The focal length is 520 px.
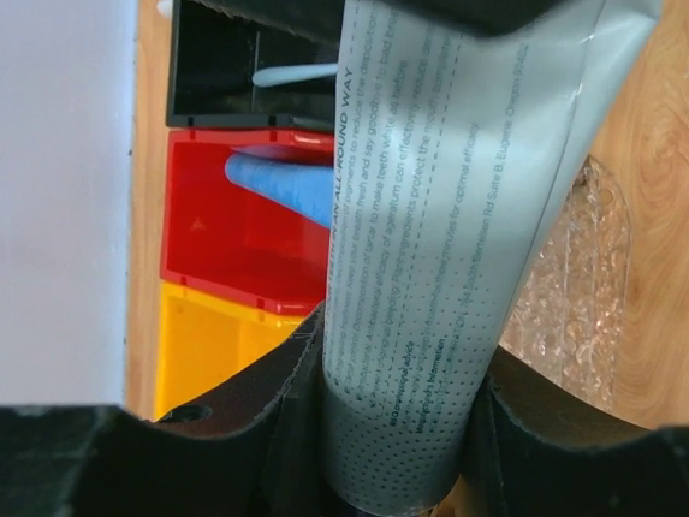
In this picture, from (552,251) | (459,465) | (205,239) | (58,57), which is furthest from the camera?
(58,57)

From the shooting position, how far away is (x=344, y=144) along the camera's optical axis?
77 mm

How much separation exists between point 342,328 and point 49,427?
55mm

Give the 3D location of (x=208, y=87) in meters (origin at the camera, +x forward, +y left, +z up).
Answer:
(0.436, 0.110, 0.140)

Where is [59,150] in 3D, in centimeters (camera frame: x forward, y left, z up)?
(58.1, 30.2, 11.5)

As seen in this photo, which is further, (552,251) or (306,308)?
(306,308)

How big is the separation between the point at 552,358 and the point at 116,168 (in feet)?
1.742

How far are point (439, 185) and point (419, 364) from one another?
2.9cm

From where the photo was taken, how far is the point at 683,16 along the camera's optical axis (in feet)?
0.836

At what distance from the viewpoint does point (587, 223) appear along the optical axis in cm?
28.9

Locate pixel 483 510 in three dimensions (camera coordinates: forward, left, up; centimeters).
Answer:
(8.4, -2.3, -4.2)

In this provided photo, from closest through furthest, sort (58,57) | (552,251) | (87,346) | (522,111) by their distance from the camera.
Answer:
1. (522,111)
2. (552,251)
3. (58,57)
4. (87,346)

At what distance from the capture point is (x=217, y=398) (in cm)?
8.3

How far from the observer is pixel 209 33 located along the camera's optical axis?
42.8 centimetres

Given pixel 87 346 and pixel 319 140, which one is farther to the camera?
pixel 87 346

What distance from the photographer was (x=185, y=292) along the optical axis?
16.47 inches

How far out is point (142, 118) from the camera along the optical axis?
0.591m

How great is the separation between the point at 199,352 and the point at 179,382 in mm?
29

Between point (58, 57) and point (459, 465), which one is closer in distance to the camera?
point (459, 465)

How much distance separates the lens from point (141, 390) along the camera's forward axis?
62.0 cm

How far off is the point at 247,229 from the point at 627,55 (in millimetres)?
436

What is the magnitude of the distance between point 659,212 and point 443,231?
25.2cm

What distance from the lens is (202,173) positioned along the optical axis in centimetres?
44.2
